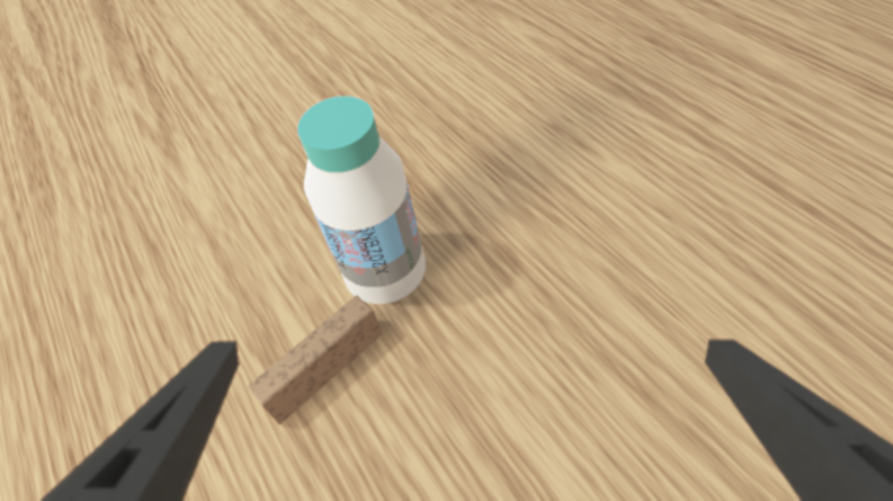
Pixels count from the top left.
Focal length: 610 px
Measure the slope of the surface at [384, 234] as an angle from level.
about 90°
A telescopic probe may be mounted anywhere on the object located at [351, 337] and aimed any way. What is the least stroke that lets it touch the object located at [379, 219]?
about 0.9 cm
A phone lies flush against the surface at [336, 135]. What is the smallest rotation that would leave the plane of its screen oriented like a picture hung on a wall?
about 90°
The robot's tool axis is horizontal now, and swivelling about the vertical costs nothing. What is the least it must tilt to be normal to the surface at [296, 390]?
about 0°
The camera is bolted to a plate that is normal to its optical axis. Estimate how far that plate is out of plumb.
about 54°
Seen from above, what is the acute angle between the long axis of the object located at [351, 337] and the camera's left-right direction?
about 44°
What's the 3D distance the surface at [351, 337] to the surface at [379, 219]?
about 5.7 cm
